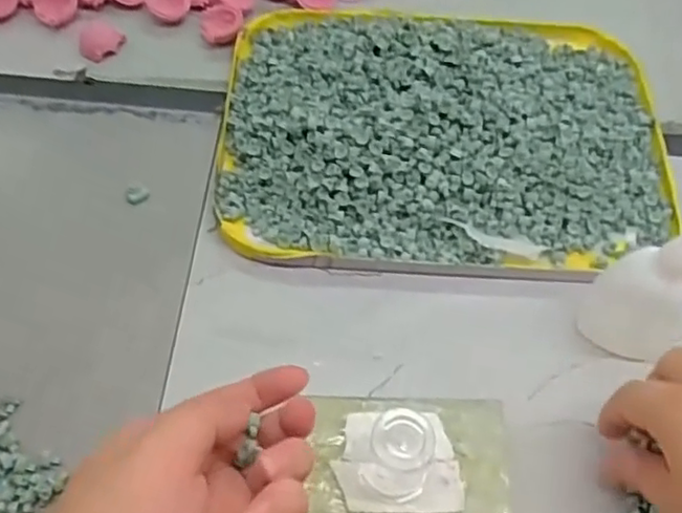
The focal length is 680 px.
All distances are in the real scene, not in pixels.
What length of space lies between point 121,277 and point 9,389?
7.9cm

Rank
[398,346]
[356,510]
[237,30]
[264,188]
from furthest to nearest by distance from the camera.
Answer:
[237,30] → [264,188] → [398,346] → [356,510]

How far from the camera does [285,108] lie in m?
0.412

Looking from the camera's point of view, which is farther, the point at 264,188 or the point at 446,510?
the point at 264,188

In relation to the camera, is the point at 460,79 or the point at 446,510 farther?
the point at 460,79

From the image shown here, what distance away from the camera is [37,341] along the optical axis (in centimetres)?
34.2

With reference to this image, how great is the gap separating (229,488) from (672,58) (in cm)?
42.4

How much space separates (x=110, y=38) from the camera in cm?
46.4

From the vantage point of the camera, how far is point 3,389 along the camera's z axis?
33.2cm

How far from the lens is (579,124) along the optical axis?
1.356 feet

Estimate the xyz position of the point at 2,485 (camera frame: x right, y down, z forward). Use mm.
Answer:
(-154, 104, 303)

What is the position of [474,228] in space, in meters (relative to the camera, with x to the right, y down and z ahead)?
(0.076, -0.016, 0.389)

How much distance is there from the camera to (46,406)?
32.5 cm

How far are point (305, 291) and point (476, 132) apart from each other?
0.138m

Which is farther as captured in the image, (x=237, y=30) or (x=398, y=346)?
(x=237, y=30)

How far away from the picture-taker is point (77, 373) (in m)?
0.336

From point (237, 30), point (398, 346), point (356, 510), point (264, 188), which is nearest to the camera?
point (356, 510)

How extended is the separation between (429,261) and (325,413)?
0.343ft

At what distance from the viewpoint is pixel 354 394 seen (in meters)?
0.344

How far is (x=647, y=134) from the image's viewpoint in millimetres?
440

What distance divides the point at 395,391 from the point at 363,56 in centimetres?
21.5

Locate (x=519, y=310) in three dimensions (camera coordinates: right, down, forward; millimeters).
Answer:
(98, 29, 374)

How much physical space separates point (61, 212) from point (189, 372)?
0.408ft
